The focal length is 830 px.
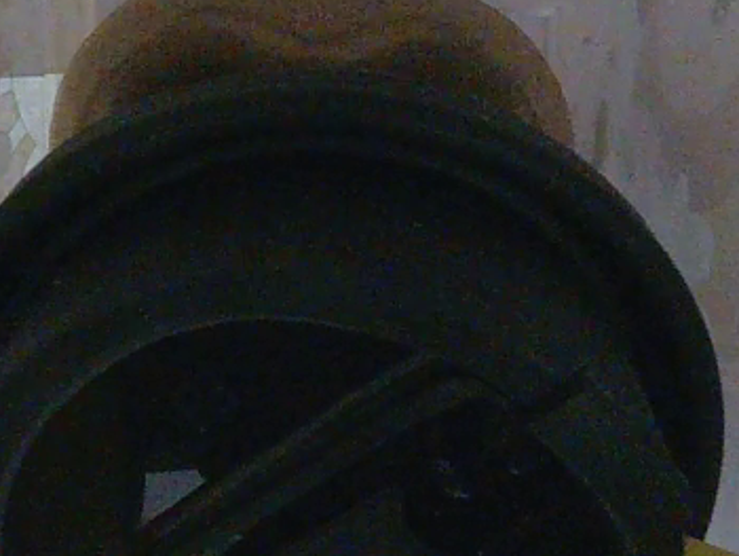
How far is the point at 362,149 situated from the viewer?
77mm

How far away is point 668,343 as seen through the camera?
0.088 metres

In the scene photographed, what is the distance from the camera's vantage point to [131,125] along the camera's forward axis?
74mm

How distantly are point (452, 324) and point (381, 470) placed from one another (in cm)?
1.5

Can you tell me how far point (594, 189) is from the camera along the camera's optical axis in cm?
8.1

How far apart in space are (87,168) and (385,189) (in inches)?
1.09

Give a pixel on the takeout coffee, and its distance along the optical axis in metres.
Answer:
(315, 457), 0.070 metres

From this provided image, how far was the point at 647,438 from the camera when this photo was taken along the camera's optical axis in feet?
0.238

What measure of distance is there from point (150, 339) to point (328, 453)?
0.058 feet

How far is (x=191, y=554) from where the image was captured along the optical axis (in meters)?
0.073

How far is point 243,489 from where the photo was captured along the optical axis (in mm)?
71

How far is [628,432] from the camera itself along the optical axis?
2.75 inches

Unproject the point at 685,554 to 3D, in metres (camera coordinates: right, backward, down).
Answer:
(0.031, -0.084, 0.027)

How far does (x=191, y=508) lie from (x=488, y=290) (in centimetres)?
3.2

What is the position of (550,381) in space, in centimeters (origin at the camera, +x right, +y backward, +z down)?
(1.4, -6.8, 0.8)
